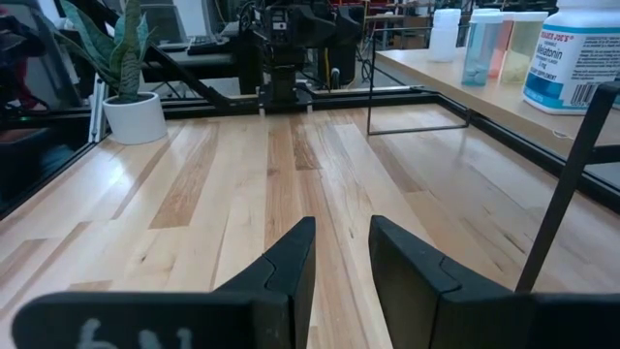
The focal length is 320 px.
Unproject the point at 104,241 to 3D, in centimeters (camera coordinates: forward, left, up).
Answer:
(34.5, 23.0, -7.2)

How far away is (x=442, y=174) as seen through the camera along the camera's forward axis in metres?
0.451

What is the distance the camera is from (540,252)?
0.659 ft

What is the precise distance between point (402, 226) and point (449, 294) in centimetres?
30.7

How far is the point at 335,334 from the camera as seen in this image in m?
0.241

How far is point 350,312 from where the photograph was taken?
25.8cm

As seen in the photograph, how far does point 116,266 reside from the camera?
1.022ft

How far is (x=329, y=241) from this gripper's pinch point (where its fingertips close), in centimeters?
23.2

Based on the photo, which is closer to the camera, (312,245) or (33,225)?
(312,245)

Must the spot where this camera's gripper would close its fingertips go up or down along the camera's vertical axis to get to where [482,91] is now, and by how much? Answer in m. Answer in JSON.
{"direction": "up", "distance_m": 0.095}

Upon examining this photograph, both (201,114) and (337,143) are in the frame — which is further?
(201,114)

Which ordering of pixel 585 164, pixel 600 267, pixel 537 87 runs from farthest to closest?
1. pixel 600 267
2. pixel 537 87
3. pixel 585 164

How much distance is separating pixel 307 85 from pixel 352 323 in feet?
2.001

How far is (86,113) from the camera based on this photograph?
709 mm

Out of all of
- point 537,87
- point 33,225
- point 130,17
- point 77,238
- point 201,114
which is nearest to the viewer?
point 537,87

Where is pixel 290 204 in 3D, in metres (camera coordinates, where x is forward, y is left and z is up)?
(0.399, 0.029, -0.034)

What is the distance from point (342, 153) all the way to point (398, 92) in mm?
341

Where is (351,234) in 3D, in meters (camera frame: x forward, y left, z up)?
(0.344, -0.042, -0.062)

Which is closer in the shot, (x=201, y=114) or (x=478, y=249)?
(x=478, y=249)

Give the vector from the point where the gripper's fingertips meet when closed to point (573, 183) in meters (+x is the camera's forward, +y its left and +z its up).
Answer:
(0.068, -0.138, 0.015)

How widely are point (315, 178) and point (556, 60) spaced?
0.304 meters

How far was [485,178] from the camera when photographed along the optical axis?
43.9cm

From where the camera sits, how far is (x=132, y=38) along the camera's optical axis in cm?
53.2

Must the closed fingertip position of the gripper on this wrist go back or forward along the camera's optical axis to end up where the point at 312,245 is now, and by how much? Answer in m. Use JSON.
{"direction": "back", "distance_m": 0.024}

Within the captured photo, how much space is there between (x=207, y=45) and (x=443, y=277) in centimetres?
121.9

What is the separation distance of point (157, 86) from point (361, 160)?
61.7 cm

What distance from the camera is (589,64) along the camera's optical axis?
0.656 feet
